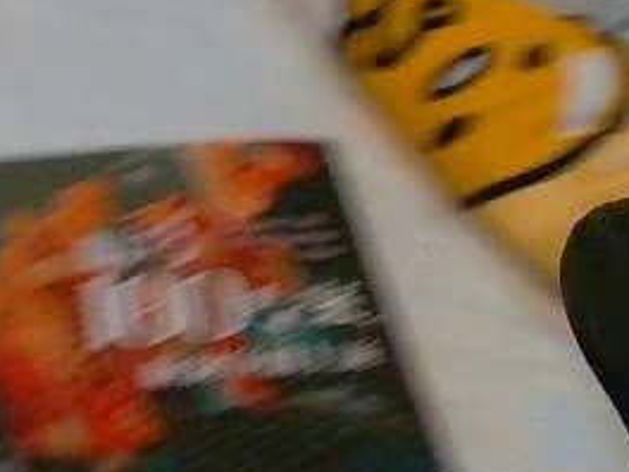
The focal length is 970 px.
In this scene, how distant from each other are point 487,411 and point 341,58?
153mm

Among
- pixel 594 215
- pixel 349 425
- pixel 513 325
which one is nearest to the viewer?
pixel 594 215

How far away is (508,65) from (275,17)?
0.321 feet

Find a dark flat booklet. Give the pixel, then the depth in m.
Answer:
(187,451), 0.238 m

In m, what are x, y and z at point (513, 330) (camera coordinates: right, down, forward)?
(0.057, 0.027, 0.297)

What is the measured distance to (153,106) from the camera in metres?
0.335

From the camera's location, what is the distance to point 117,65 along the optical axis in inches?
13.65

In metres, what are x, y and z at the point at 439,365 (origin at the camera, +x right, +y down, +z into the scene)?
(0.034, 0.036, 0.282)

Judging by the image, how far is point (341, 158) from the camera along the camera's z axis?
32.6 centimetres

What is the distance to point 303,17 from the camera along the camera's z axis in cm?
38.5

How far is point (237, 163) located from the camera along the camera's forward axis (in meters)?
0.314

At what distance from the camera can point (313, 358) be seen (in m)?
0.265

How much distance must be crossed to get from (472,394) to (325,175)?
0.278 feet

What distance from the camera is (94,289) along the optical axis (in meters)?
0.267

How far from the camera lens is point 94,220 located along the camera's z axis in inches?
11.24

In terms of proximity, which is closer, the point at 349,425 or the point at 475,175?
the point at 349,425

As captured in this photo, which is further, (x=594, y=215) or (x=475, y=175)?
(x=475, y=175)
